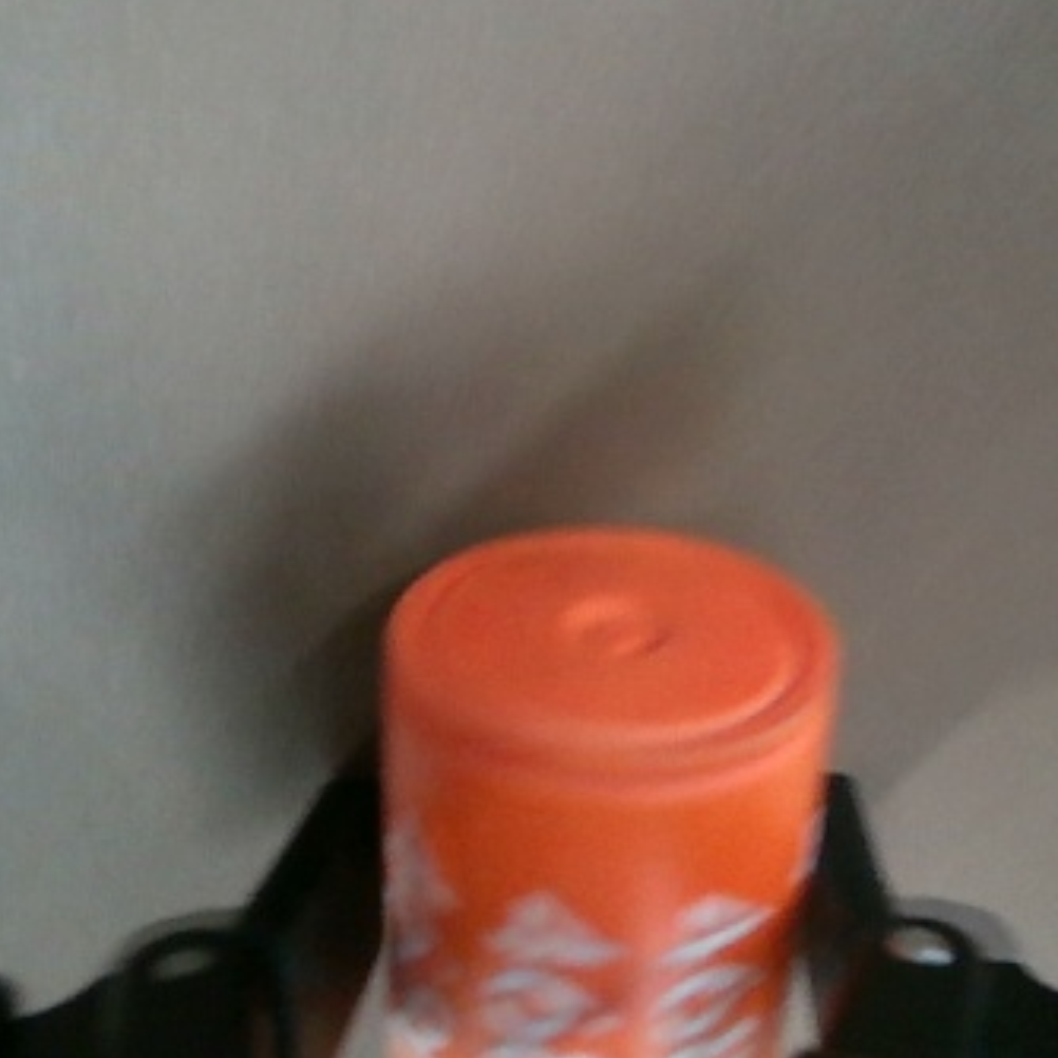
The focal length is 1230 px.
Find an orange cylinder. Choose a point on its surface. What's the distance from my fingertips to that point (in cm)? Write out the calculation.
Where the fingertips would meet: at (591, 839), depth ~ 16.4 cm
Orange cylinder: at (606, 695), depth ~ 11.6 cm
Forward = object depth - fingertip depth = 11.6 - 16.4 = -4.8 cm
Right of the fingertips ~ 0.4 cm
Down from the fingertips ~ -3.2 cm
Distance = sqrt(forward**2 + right**2 + down**2) = sqrt((-4.8)**2 + 0.4**2 + (-3.2)**2) = 5.8 cm
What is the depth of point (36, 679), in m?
0.14
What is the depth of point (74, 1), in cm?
11.6
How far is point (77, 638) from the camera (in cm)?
13.6
